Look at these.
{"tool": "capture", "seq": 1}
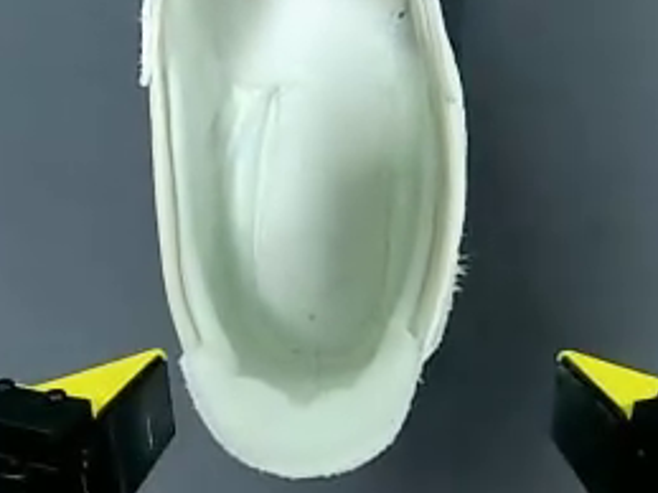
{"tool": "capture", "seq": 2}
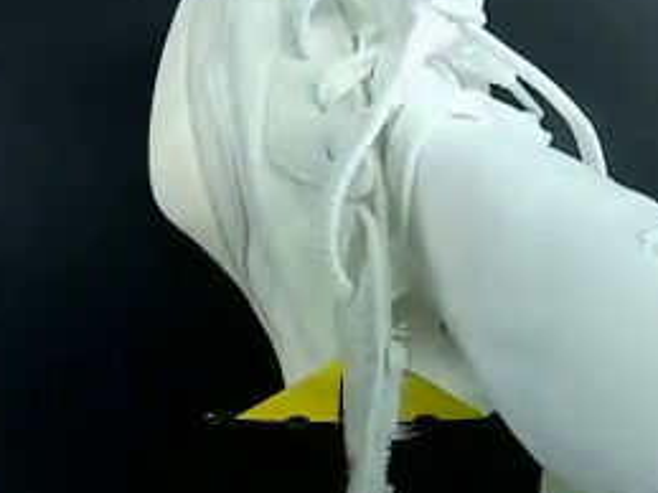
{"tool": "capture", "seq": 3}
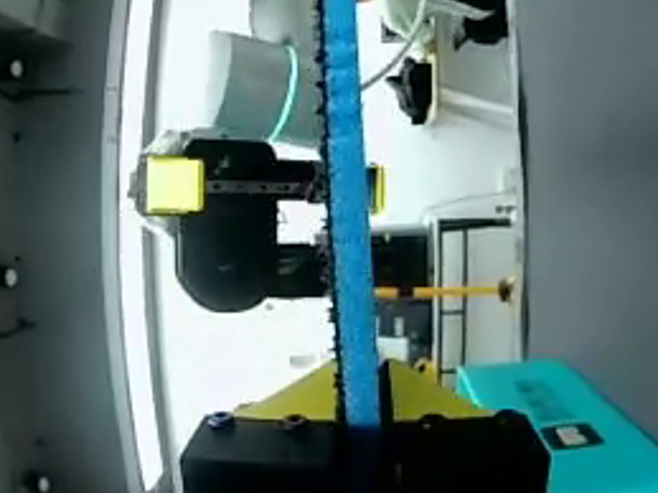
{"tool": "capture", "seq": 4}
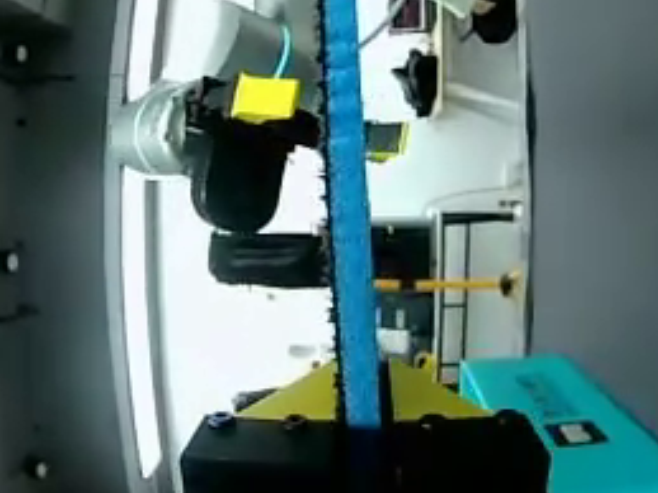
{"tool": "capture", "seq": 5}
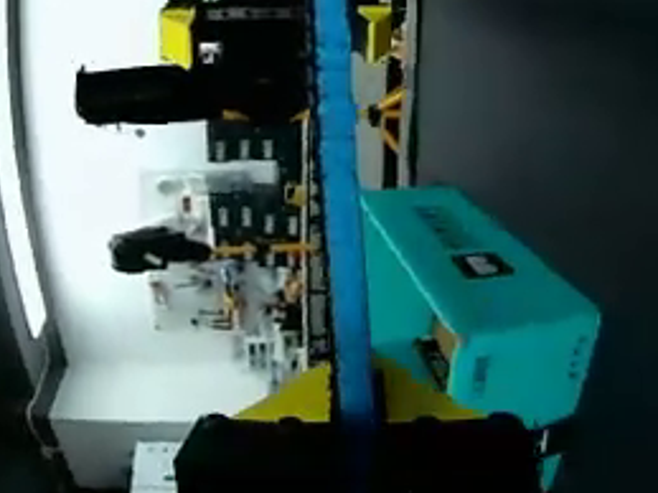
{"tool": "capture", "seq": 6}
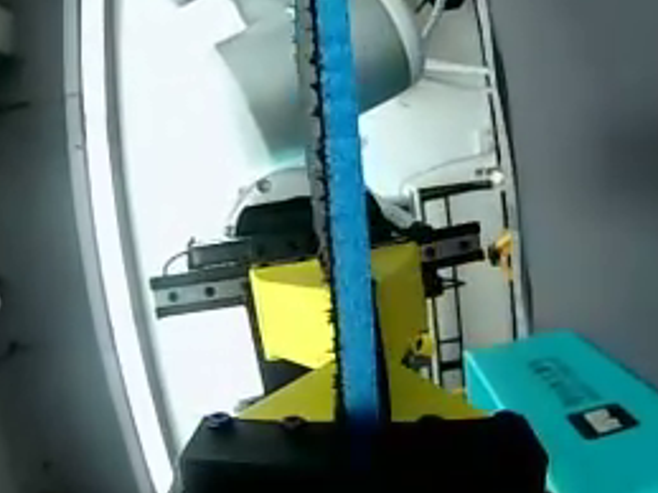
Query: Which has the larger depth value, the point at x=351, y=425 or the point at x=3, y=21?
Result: The point at x=3, y=21 is deeper.
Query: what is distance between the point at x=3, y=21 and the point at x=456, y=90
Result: Roughly 2.807 m.
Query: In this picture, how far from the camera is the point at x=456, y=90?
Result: Looks like 3.028 m.
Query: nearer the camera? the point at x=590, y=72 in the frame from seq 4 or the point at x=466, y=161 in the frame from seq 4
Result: The point at x=590, y=72 in the frame from seq 4.
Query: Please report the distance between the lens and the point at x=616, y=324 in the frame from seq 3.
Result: The camera is 0.551 m from the point at x=616, y=324 in the frame from seq 3.
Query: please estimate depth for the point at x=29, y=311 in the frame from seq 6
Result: I'd say 3.021 m.
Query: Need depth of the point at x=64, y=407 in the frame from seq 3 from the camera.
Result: About 3.205 m.
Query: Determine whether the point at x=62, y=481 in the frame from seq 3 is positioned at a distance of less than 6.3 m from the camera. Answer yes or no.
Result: Yes.
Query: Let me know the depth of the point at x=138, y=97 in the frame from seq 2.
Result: Approximately 0.277 m.
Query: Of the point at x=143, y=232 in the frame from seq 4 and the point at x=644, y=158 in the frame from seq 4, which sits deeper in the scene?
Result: That would be the point at x=143, y=232 in the frame from seq 4.
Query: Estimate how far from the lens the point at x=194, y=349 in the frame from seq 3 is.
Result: Around 3.495 m.
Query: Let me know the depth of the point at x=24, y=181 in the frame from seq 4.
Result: Somewhere near 3.054 m.
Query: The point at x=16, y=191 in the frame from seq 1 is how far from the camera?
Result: Maybe 0.212 m.
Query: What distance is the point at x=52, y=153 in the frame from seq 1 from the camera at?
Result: It's roughly 0.211 m from the lens.
